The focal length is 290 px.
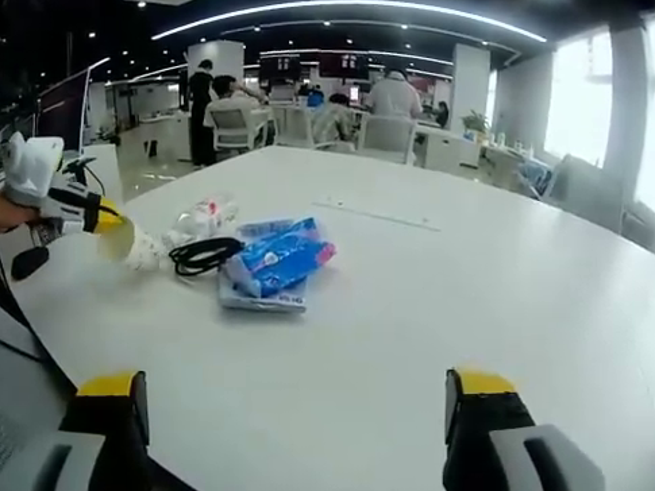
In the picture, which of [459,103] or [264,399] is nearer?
[264,399]

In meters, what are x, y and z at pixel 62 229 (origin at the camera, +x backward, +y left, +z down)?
(-0.225, 0.306, -0.021)

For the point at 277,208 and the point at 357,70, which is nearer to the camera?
the point at 277,208

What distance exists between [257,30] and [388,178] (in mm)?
6017

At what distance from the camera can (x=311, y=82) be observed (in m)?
3.319

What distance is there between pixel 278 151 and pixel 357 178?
0.458 metres

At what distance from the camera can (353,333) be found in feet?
1.020

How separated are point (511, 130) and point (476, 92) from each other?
3.309ft

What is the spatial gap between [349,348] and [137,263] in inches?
11.61

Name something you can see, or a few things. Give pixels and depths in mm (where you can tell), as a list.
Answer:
- cup [131,246]: 304 mm
- bottle [200,221]: 446 mm
- packet [280,262]: 355 mm
- cable [201,256]

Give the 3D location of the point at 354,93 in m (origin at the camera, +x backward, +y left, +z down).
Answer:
(-3.018, -0.359, -1.785)

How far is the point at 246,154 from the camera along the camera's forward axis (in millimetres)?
1084

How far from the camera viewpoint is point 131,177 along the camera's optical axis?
3.378 meters

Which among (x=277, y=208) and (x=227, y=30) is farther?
(x=227, y=30)

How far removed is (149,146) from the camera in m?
4.303

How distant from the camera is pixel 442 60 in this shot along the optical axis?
4.784m

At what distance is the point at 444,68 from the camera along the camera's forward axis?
15.915ft

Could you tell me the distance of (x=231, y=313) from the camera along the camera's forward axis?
0.320m
